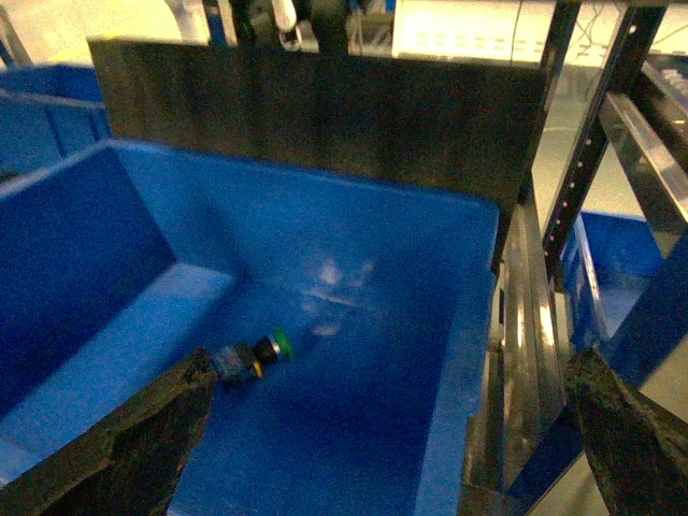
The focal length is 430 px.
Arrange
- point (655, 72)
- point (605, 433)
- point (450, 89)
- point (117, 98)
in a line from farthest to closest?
point (655, 72)
point (117, 98)
point (450, 89)
point (605, 433)

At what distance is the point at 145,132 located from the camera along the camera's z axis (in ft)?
1.694

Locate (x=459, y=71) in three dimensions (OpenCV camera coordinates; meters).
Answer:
(0.093, -0.164, 0.359)

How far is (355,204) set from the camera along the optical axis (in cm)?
43.8

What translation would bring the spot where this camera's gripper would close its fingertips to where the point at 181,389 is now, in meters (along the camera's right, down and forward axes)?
(-0.041, 0.001, -0.018)

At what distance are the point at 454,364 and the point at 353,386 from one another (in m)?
0.204

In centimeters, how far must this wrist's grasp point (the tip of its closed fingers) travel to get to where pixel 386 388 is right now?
35.1

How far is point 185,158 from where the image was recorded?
0.487 meters

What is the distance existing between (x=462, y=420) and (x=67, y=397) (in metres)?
0.407

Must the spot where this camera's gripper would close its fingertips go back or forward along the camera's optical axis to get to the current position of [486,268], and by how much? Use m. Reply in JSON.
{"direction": "forward", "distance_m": 0.227}

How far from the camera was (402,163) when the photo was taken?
41.9 cm

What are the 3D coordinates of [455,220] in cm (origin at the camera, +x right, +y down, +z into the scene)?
(10.1, -4.4, 40.8)

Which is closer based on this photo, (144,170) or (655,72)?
(144,170)

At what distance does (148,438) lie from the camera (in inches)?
2.87

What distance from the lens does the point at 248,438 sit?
39.8 cm

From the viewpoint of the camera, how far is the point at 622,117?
2.043ft

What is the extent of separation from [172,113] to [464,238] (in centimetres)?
35.1

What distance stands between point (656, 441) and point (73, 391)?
0.507 meters

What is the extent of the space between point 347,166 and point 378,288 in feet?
0.471

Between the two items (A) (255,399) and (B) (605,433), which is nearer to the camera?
(B) (605,433)

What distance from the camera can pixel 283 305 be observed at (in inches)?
20.83

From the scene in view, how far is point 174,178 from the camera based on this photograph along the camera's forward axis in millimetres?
512

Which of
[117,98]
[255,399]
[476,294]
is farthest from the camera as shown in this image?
[117,98]

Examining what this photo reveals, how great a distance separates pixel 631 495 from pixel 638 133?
0.622m

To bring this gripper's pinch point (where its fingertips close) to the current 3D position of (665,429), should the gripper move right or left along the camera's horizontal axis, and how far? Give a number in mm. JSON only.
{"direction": "right", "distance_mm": 44}

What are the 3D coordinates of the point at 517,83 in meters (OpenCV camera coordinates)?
(0.138, -0.150, 0.350)
